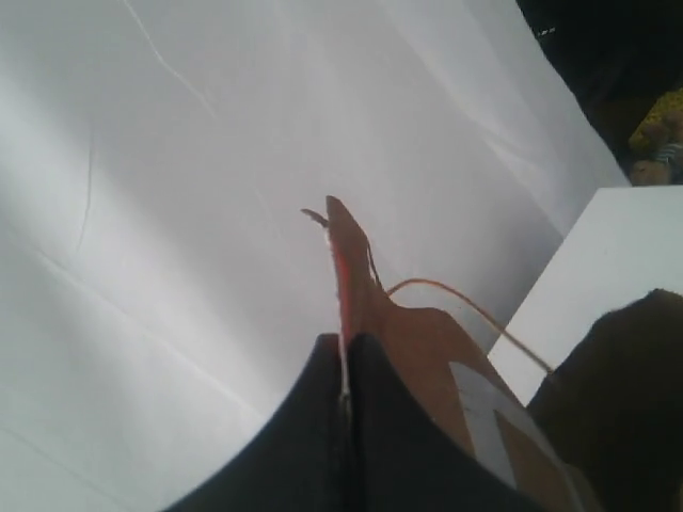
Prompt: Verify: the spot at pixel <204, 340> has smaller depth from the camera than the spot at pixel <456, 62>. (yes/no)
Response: yes

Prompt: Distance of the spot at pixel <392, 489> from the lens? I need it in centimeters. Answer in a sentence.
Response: From the look of it, the spot at pixel <392, 489> is 6.3 cm from the camera.

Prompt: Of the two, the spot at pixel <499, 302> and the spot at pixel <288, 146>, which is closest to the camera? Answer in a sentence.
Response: Comparing the spot at pixel <499, 302> with the spot at pixel <288, 146>, the nearer to the camera is the spot at pixel <288, 146>.

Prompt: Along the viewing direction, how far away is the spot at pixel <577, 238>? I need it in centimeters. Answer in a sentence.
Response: The z-distance from the camera to the spot at pixel <577, 238> is 75.2 cm.

